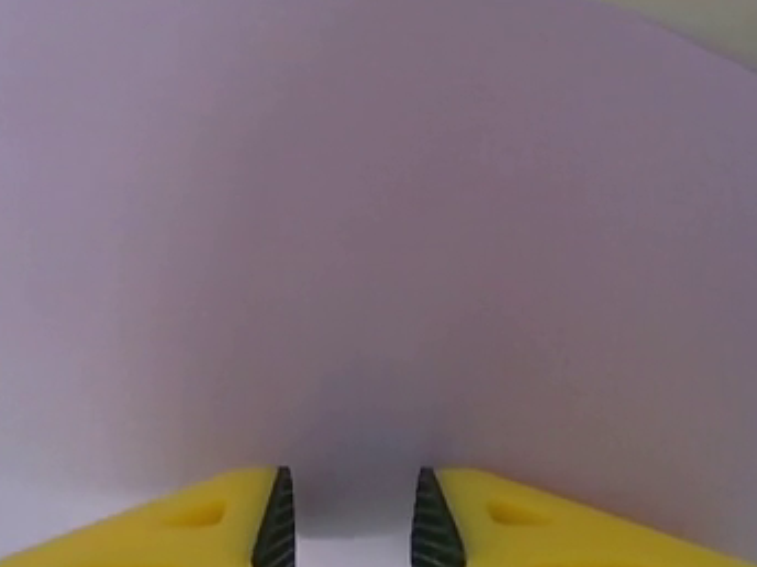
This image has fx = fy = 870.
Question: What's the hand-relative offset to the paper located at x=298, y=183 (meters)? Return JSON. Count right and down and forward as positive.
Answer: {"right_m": -0.006, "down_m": -0.034, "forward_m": 0.010}

